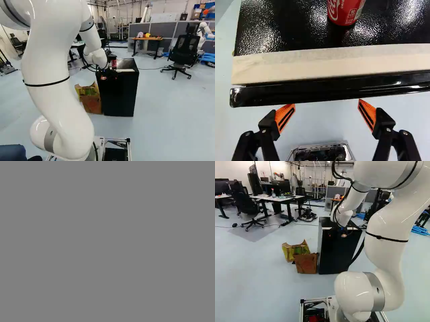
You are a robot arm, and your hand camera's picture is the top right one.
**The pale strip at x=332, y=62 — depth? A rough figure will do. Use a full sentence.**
From the lens, the pale strip at x=332, y=62 is about 0.13 meters away.

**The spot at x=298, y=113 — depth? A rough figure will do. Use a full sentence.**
From the lens, the spot at x=298, y=113 is about 0.90 meters away.

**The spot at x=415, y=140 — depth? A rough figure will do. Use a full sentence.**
From the lens, the spot at x=415, y=140 is about 0.88 meters away.

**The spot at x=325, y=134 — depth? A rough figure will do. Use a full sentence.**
From the lens, the spot at x=325, y=134 is about 0.88 meters away.

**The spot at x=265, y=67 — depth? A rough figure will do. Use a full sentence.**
From the lens, the spot at x=265, y=67 is about 0.13 meters away.

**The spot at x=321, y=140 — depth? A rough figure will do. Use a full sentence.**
From the lens, the spot at x=321, y=140 is about 0.87 meters away.

